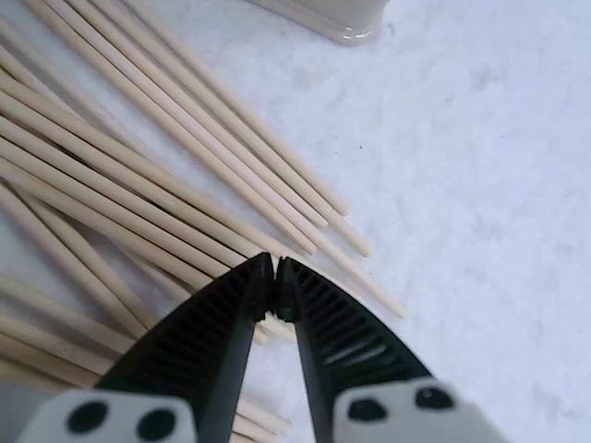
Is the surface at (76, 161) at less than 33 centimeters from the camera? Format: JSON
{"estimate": true}
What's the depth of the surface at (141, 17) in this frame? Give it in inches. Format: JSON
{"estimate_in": 6.9}
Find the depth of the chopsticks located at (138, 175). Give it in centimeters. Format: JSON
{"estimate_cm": 15.5}
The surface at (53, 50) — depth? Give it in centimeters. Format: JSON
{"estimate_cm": 16.8}
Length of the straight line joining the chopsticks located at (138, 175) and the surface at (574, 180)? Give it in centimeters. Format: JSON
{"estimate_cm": 22.3}
